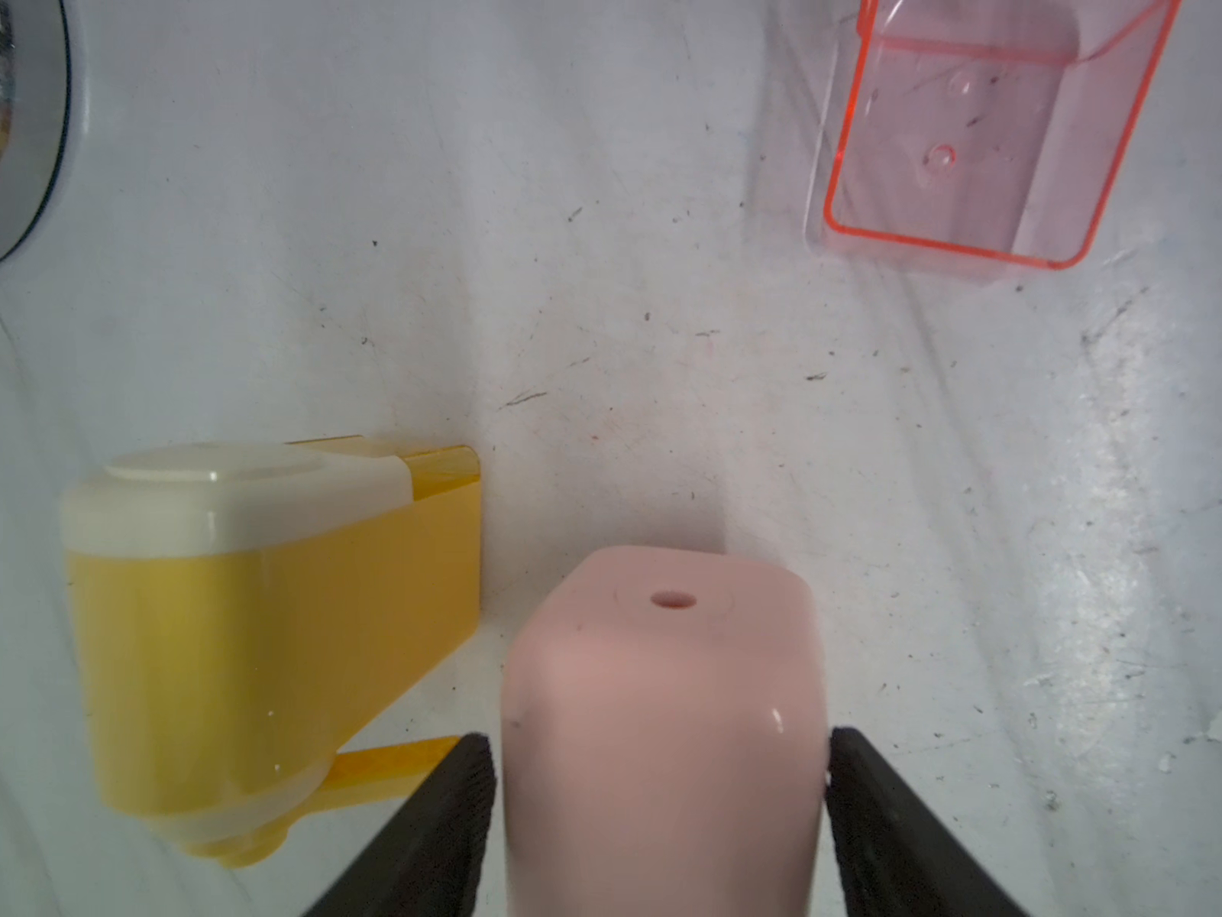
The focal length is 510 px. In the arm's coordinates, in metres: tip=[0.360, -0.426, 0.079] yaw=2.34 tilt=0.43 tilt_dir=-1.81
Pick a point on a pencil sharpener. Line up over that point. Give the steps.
Pencil sharpener: at (663, 714)
Going straight down, the gripper lands at: (629, 749)
Gap right in the picture ≈ 0.010 m
Gap up in the picture ≈ 0.020 m
Picture right, in the arm's axes = (cos(yaw), sin(yaw)) = (cos(2.34), sin(2.34)) = (-0.696, 0.718)
Picture up, in the arm's axes = (-sin(yaw), cos(yaw)) = (-0.718, -0.696)
Move = gap right × picture right + gap up × picture up = 0.010 × (-0.696, 0.718) + 0.020 × (-0.718, -0.696) = (-0.021, -0.007) m
Target = tip + move = (0.360, -0.426) + (-0.021, -0.007) = (0.339, -0.433) m
Distance to move = √((-0.021)² + (-0.007)²) = 0.022 m
Lined up before the move (within 0.02 m)? 0.022 ≥ 0.02, so no
